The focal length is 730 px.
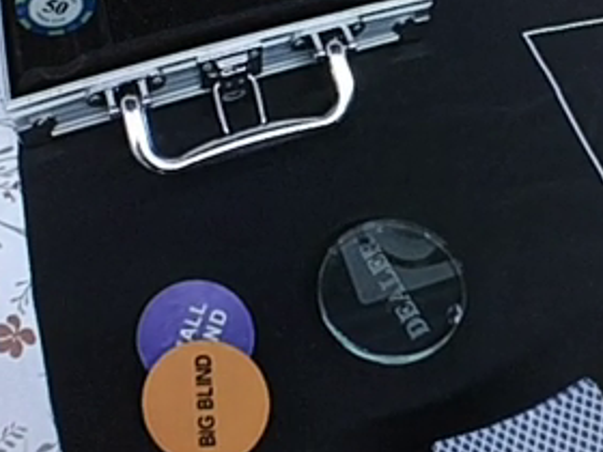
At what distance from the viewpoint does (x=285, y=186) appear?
321 millimetres

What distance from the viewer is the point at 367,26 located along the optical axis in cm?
33.7

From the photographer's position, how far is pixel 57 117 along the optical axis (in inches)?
12.47

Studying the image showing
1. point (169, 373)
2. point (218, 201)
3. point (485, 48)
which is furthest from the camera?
point (485, 48)

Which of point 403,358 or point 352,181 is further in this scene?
point 352,181

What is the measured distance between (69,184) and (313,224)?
0.111 m

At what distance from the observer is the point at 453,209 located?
318mm

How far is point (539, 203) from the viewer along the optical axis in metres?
0.320

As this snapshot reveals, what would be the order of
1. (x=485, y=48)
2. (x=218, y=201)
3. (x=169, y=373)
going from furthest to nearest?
1. (x=485, y=48)
2. (x=218, y=201)
3. (x=169, y=373)

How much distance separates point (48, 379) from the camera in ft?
0.922

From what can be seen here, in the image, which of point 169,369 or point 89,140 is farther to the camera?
point 89,140

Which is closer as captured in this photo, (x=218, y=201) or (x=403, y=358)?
(x=403, y=358)

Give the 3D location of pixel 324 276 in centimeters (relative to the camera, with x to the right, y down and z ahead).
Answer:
(0.9, 2.0, 29.7)

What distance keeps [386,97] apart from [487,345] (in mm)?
128

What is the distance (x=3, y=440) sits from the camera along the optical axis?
270 millimetres

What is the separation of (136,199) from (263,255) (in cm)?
6.2

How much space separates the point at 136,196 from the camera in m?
0.317

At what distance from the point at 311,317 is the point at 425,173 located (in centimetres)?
8.5

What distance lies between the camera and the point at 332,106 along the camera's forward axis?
1.082 feet

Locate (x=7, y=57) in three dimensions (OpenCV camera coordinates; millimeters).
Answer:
(-136, -74, 313)

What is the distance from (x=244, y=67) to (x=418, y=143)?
87 millimetres

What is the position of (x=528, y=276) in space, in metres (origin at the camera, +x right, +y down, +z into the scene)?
(0.097, 0.022, 0.304)

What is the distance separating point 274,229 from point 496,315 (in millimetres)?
100
